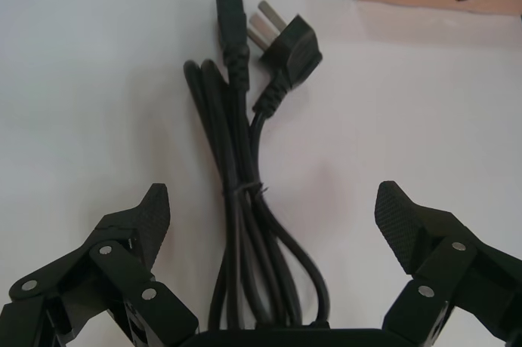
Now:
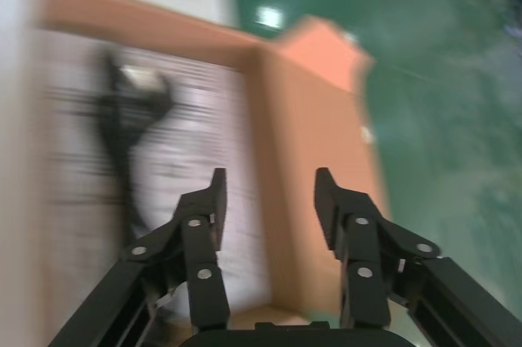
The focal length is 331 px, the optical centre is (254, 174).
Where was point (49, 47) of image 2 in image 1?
out of view
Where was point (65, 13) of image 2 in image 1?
out of view
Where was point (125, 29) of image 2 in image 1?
out of view
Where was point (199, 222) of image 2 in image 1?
on the gripper
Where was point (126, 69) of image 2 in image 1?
out of view
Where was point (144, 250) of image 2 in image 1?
on the gripper
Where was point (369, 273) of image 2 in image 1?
on the gripper
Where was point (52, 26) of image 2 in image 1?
out of view
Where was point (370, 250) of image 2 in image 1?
on the gripper
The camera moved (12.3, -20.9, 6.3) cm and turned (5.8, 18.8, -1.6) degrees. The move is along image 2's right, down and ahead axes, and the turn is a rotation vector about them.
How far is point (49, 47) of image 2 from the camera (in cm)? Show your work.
Same point in image 1: out of view, so can't triangulate
Depth by eye ≈ 23.0 cm
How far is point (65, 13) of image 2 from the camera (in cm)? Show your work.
Same point in image 1: out of view, so can't triangulate
Depth by eye ≈ 22.5 cm
